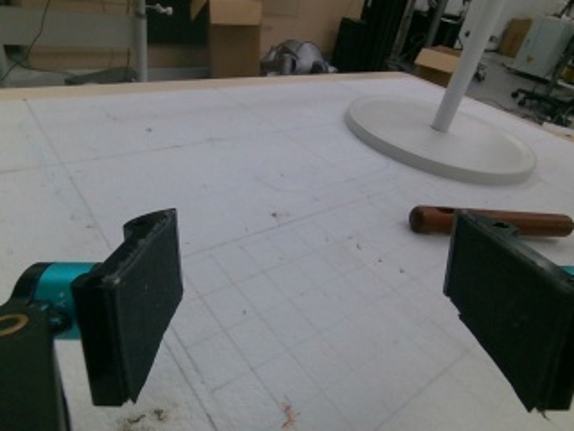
<question>So how much further back is the point at column 298, row 65 than the spot at column 539, row 223, then? Answer in cm. Digits only.</question>
<answer>224</answer>
<question>Length of the straight line joining the point at column 402, row 388 and the spot at column 539, row 223? Answer in cm. Digits only.</question>
<answer>19</answer>
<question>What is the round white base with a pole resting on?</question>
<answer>It is resting on the white tabletop.</answer>
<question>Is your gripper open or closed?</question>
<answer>It is open.</answer>
<question>how far away is the point at column 470, row 219 from the camera in this shot
Answer in cm. Digits only.</question>
<answer>10</answer>
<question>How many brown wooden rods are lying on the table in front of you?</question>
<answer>One.</answer>
